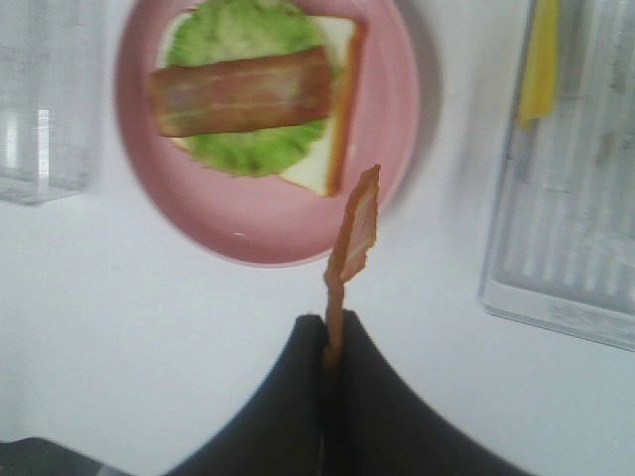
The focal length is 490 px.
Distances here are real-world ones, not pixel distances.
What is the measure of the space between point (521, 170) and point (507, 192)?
15 mm

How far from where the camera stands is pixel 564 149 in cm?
28.7

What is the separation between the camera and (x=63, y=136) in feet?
1.27

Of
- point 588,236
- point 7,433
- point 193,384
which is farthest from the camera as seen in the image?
point 7,433

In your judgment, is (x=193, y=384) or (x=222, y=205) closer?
(x=222, y=205)

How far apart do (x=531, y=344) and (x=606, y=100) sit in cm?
14.8

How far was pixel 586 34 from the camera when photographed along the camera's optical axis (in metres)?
0.28

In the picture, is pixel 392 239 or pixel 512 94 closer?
pixel 512 94

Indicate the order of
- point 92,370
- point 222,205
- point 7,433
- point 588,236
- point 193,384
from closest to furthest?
point 588,236 → point 222,205 → point 193,384 → point 92,370 → point 7,433

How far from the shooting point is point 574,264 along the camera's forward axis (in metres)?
0.29

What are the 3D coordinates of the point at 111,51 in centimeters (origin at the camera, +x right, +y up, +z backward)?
(-15.1, 12.4, -36.8)

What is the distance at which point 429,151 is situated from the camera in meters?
0.31

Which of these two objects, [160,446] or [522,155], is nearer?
[522,155]

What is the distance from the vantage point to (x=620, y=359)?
291mm

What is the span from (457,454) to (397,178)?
229mm

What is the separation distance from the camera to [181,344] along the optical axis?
38.0cm

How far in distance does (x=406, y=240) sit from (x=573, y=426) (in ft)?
0.49

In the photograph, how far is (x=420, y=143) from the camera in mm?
311

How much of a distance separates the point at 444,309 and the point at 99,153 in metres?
0.28

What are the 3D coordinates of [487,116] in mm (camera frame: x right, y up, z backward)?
(102, 62, -298)

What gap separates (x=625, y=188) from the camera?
0.920ft

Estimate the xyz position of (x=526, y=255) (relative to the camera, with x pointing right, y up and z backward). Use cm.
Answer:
(12.5, -2.1, -29.9)

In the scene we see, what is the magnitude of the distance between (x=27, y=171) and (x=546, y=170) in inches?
15.04
